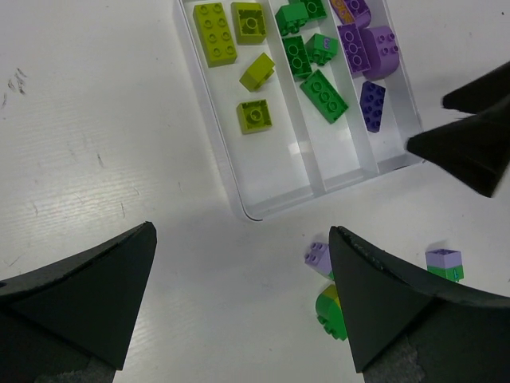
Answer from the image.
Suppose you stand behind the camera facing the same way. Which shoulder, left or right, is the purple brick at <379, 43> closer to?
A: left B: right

B

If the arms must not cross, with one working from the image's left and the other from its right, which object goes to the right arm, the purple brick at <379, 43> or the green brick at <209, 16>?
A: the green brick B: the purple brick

B

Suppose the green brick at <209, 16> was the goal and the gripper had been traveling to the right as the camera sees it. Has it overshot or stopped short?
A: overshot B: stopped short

A

